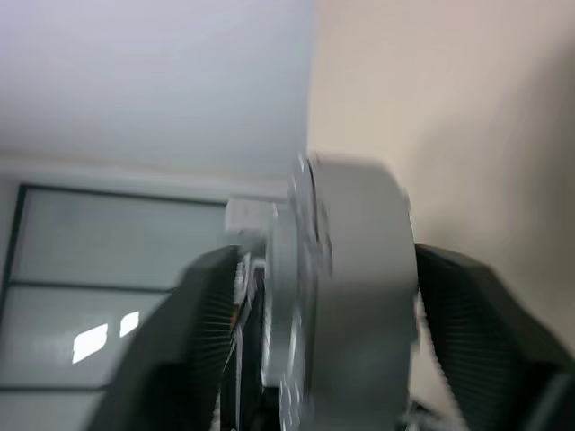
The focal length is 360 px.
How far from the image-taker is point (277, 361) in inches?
3.79

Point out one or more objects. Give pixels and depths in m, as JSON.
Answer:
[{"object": "lid", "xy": [355, 286], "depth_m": 0.082}]

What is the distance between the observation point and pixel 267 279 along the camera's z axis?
97 mm

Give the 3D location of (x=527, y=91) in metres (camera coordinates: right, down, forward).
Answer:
(0.118, -0.062, 0.172)

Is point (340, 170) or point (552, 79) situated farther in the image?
point (552, 79)

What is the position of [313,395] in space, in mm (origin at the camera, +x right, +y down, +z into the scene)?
(7, 40, 81)

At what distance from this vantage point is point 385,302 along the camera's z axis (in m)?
0.08

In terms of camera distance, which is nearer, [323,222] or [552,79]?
[323,222]

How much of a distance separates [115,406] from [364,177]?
75 millimetres

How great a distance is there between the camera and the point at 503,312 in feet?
0.23

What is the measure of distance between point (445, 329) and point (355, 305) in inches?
0.79

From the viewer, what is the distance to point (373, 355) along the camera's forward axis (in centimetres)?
7.9

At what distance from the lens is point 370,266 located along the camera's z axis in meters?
0.08

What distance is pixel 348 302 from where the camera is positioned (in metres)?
0.08

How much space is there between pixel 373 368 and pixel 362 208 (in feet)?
0.12

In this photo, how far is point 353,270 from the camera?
0.08 metres
